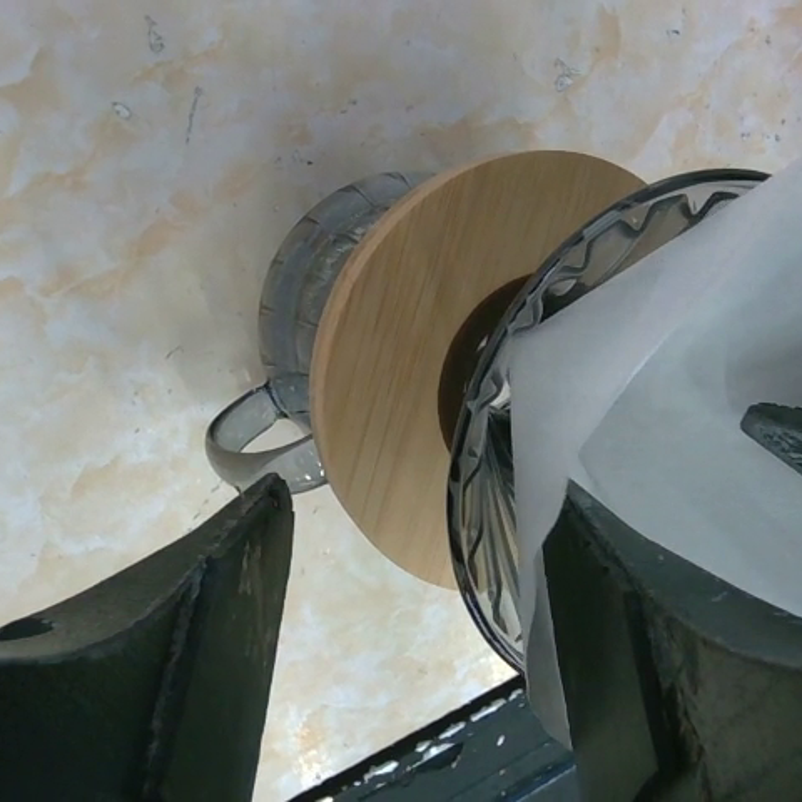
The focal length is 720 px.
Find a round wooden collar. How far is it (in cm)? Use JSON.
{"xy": [470, 233], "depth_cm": 17.1}
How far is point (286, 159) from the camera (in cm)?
25.4
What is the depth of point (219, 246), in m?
0.25
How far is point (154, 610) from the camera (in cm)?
8.0
